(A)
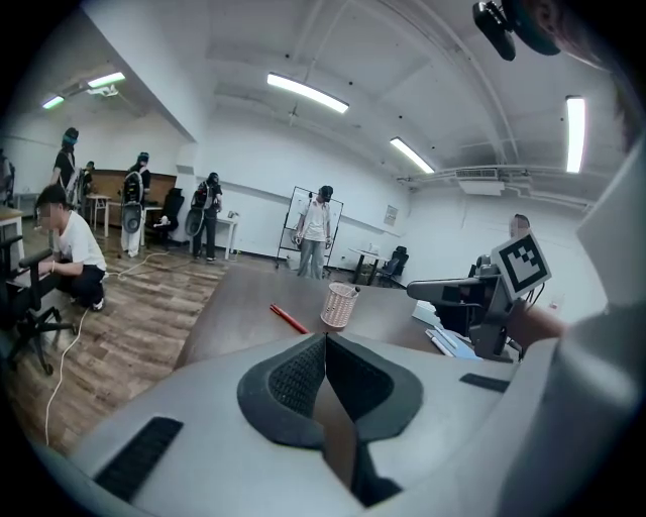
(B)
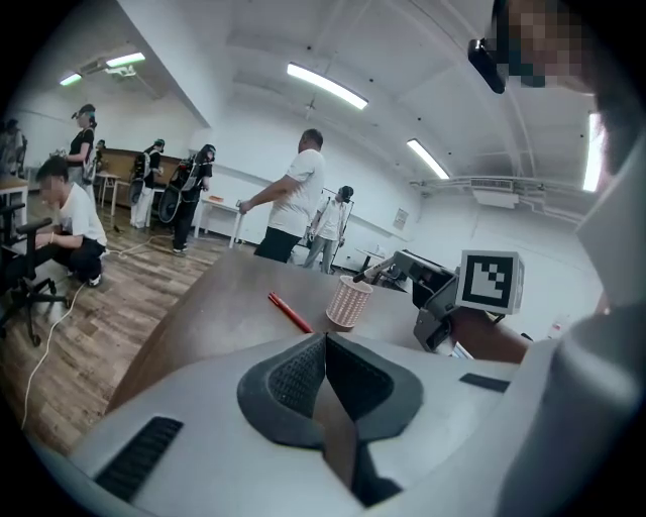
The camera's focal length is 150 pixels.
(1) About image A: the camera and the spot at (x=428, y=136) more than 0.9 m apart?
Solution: Yes
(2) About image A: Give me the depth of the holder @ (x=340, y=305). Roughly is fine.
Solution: ~0.4 m
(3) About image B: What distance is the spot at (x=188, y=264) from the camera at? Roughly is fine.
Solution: ~1.6 m
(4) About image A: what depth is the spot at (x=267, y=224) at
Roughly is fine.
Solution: ~3.2 m
